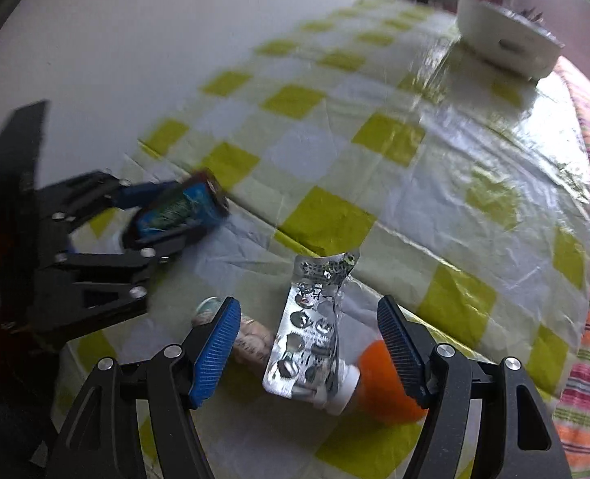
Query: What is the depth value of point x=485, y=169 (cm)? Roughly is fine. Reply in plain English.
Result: It's roughly 17 cm from the lens.
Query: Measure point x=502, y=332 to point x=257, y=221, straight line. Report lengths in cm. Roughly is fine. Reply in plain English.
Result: The distance is about 20 cm.
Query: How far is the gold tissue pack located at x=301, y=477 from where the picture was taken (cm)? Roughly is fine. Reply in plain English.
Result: This photo doesn't show any gold tissue pack.
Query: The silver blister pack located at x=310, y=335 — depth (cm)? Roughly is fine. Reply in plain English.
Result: Close to 12 cm.
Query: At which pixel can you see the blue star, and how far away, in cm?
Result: This image doesn't seem to have a blue star in it.
